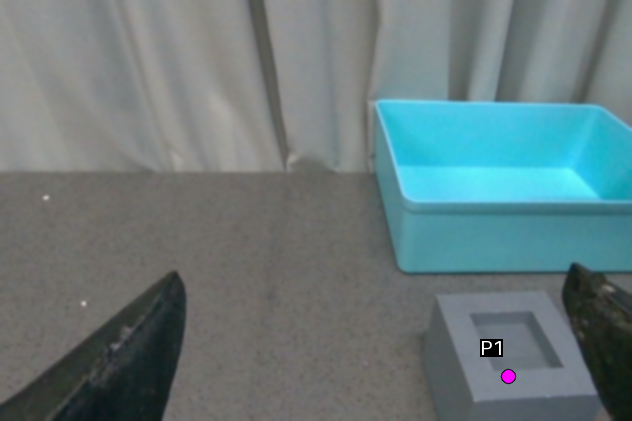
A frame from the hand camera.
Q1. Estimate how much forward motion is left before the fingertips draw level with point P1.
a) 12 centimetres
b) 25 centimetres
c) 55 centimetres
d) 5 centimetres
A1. a

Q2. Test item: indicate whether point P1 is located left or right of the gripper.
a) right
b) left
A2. a

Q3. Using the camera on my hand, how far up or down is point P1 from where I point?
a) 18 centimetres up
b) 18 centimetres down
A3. b

